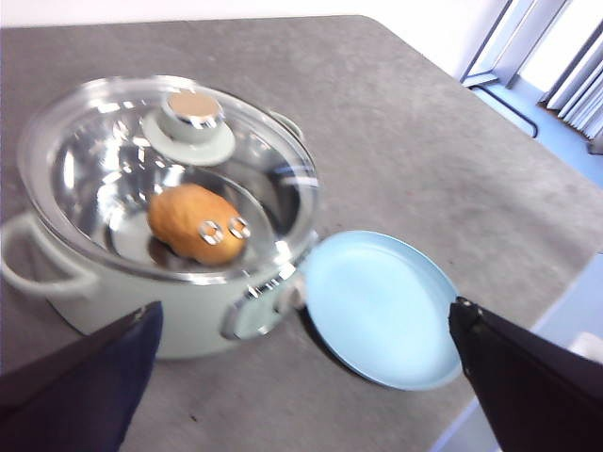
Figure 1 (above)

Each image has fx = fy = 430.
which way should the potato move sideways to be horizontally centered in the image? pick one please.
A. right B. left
A. right
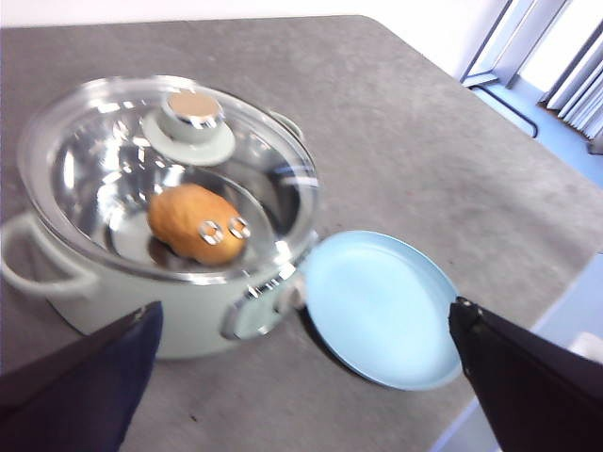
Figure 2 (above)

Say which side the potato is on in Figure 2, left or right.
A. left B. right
A. left
